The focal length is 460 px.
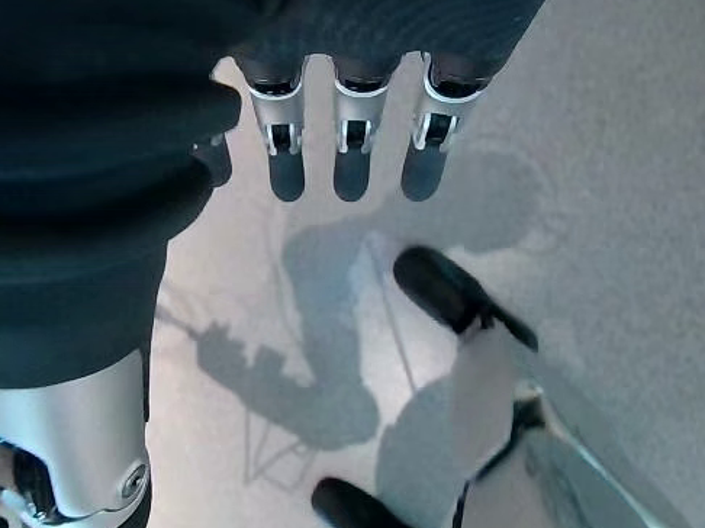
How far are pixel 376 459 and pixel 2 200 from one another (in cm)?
63.6

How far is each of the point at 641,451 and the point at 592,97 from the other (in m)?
0.407

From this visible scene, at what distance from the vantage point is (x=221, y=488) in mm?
685

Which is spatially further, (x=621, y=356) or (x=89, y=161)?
(x=621, y=356)

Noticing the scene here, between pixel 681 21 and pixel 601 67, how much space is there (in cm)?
8.4

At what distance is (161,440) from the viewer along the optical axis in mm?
711

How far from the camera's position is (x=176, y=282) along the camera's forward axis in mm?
697

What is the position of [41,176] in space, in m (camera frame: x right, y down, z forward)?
(-0.042, -0.012, 0.059)

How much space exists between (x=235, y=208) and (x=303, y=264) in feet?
0.440

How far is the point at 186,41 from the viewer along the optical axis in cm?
6.7

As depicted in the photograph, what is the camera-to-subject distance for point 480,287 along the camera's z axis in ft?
1.899

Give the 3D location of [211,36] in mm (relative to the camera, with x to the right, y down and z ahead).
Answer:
(-22, -34, 70)

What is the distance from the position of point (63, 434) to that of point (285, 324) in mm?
562

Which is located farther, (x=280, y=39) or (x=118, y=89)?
(x=280, y=39)

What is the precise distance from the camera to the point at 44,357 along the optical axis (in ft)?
0.269

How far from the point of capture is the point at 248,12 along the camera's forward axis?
7.3 cm

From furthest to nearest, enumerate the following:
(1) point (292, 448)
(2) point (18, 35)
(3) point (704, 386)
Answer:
(1) point (292, 448), (3) point (704, 386), (2) point (18, 35)

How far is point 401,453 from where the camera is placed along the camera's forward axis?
61.8 centimetres

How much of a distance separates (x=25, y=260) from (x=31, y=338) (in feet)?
0.081

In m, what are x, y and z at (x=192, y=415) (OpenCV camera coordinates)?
(-0.254, 0.240, 0.695)

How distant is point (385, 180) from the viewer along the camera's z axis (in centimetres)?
61.8

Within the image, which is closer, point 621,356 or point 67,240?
point 67,240

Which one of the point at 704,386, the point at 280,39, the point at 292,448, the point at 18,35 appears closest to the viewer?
the point at 18,35
